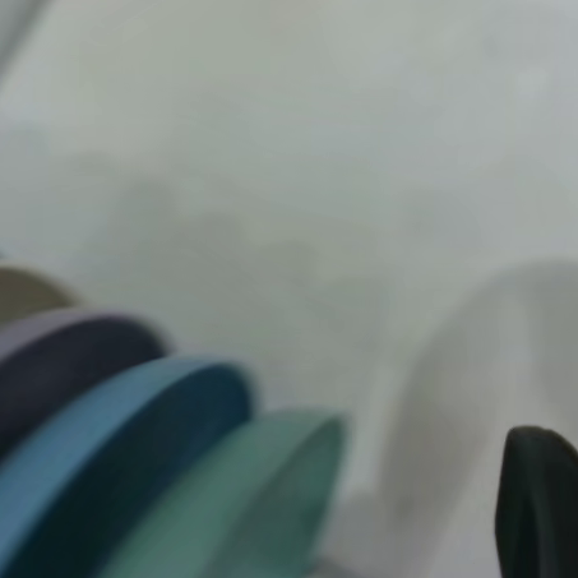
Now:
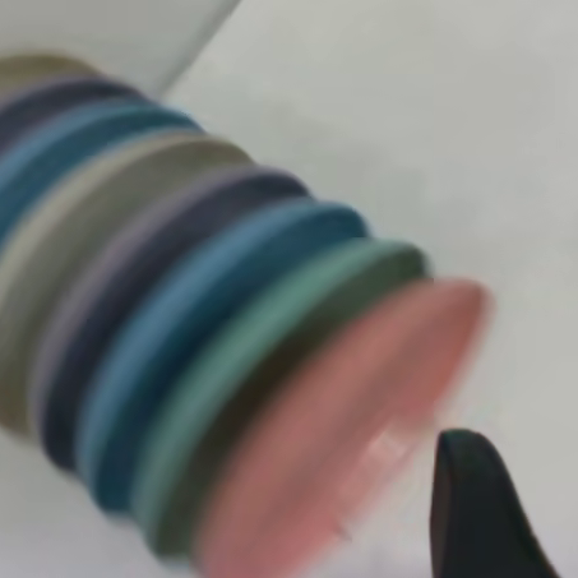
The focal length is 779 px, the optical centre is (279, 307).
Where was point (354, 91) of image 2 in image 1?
[235, 144]
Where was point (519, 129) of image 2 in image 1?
[458, 176]
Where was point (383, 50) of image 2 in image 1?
[266, 85]
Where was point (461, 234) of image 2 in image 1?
[405, 327]
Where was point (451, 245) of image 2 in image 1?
[395, 345]
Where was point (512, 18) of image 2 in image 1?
[425, 29]
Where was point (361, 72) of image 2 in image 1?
[241, 117]
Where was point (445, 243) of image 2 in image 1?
[387, 342]
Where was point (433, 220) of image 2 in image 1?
[366, 311]
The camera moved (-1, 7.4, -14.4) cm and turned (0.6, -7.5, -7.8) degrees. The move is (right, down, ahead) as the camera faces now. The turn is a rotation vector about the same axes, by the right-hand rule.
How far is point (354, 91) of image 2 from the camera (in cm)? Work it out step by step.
In image 1: (235, 144)
Lens distortion: small
Without the rotation = (235, 144) rotated by (-0.6, 7.5, 7.8) degrees = (359, 154)
Disparity in y = 154 - 91 = 63 px
Pixels from centre = 154 - 307 = -153 px
Depth = (focal length · move down - pixels from centre · move ahead) / disparity = (779 · 7.4 - (-153) · (-14.4)) / 63 = (5764.6 - 2203.2) / 63 = 3561.4 / 63 = 56.5 cm
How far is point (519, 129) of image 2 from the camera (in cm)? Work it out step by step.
In image 1: (458, 176)
Lens distortion: small
Without the rotation = (458, 176) rotated by (-0.6, 7.5, 7.8) degrees = (585, 213)
Disparity in y = 213 - 129 = 84 px
Pixels from centre = 213 - 307 = -94 px
Depth = (focal length · move down - pixels from centre · move ahead) / disparity = (779 · 7.4 - (-94) · (-14.4)) / 84 = (5764.6 - 1353.6) / 84 = 4411 / 84 = 52.5 cm
